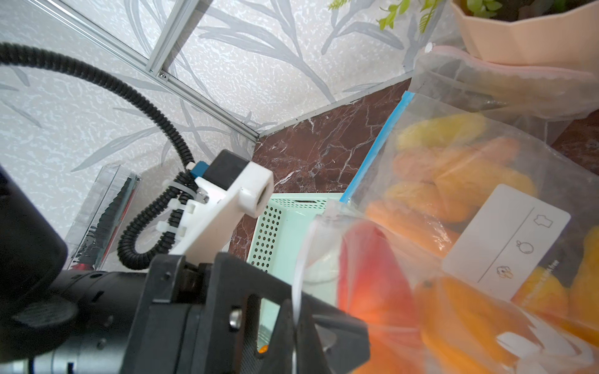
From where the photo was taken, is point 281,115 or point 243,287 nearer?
point 243,287

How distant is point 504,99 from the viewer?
0.259 metres

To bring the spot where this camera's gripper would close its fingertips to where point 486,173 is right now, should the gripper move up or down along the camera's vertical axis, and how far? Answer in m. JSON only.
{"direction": "up", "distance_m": 0.067}

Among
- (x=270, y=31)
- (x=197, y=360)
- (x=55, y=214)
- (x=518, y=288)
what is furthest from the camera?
(x=55, y=214)

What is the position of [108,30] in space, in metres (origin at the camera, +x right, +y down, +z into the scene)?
(-0.489, -0.391, 0.557)

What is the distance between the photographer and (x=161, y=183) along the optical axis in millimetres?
666

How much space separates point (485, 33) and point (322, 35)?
320 mm

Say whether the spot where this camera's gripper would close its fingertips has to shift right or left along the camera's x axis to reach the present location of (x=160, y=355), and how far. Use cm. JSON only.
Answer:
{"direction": "left", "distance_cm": 4.9}

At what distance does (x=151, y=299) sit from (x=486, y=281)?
26.3 cm

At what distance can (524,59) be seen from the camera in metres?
0.208

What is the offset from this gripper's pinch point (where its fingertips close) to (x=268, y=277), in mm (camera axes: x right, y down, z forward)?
(-12, -12, 3)

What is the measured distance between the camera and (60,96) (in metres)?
0.520

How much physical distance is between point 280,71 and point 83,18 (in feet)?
1.671

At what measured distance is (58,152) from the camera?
1.684ft

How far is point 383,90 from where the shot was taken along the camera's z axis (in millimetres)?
492

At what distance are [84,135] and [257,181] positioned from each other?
2.184ft

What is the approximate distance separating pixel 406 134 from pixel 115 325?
0.338 m

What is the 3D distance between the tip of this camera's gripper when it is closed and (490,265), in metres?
0.209

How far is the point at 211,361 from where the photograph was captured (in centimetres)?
7.6

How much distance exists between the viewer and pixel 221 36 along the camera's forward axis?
0.510 meters

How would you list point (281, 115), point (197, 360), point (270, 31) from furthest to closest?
point (281, 115)
point (270, 31)
point (197, 360)

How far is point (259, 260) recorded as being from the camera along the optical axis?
524 millimetres

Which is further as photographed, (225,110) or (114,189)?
(225,110)

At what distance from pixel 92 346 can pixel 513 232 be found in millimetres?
313

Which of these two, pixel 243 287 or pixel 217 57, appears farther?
pixel 217 57

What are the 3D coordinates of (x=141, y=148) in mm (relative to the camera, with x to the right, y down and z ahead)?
(-456, -112, 633)

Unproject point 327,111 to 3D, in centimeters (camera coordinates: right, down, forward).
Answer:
(10.0, -20.6, 60.6)
